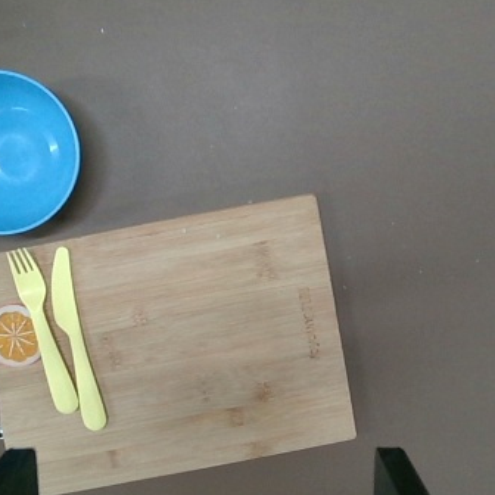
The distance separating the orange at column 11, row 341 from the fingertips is 16.2 inches.
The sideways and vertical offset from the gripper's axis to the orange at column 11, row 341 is 8.0 inches left and 2.2 inches down.
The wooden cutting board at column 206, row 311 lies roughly 14.3 inches from the fingertips.
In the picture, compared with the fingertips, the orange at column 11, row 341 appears higher.
